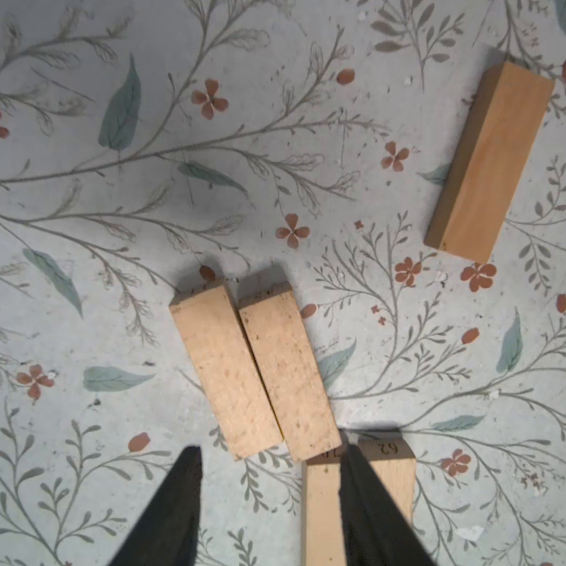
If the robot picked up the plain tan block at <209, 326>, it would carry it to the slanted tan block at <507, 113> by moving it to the right in the frame.
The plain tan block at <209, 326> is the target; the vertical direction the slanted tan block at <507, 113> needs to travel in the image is down.
